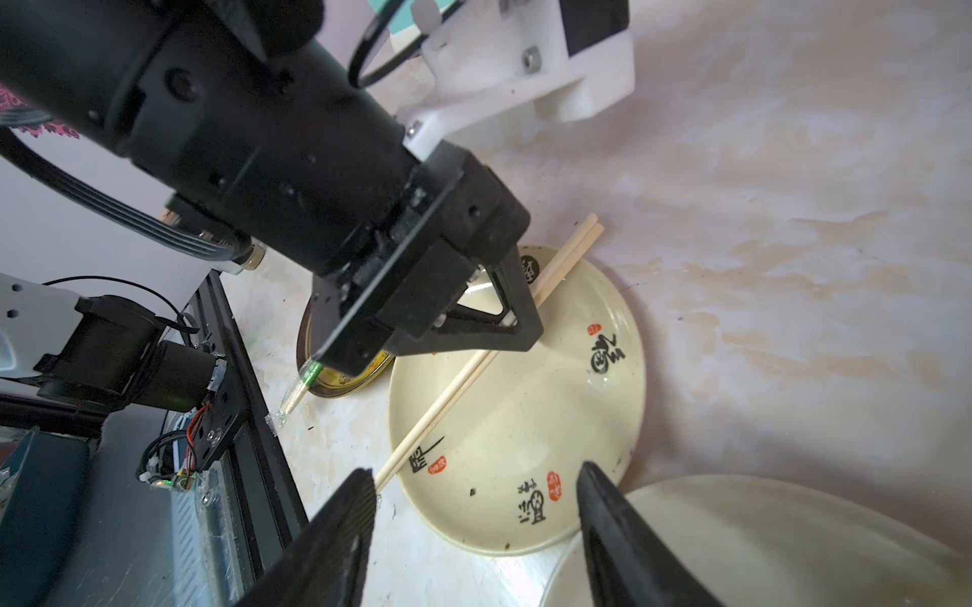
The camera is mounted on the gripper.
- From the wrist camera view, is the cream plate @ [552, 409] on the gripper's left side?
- No.
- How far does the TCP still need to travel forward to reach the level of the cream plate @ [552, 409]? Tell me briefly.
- Roughly 6.8 centimeters.
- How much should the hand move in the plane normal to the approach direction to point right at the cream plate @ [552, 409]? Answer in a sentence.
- It's 3.9 centimeters to the right and 4.0 centimeters down.
